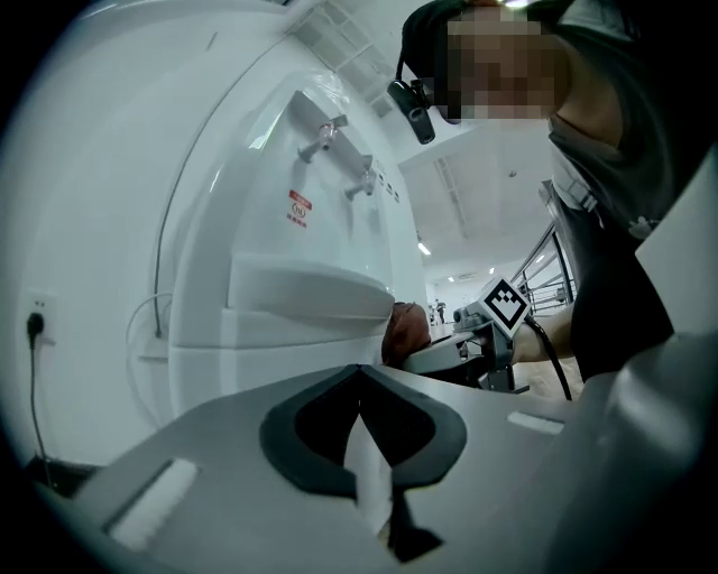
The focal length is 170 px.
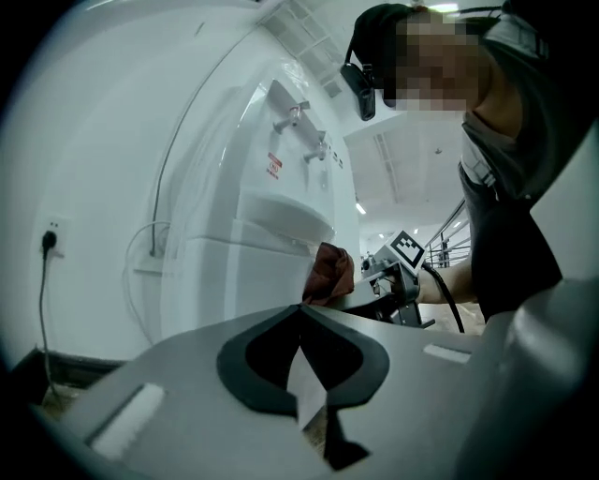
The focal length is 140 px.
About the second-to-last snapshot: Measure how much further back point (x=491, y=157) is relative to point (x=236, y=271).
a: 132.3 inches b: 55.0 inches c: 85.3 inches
c
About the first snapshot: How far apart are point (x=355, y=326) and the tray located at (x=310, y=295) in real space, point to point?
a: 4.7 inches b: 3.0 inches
b
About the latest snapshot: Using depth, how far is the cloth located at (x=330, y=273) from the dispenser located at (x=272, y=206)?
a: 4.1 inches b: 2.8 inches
a
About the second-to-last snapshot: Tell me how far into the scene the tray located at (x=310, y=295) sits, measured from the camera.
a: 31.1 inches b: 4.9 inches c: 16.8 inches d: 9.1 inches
b
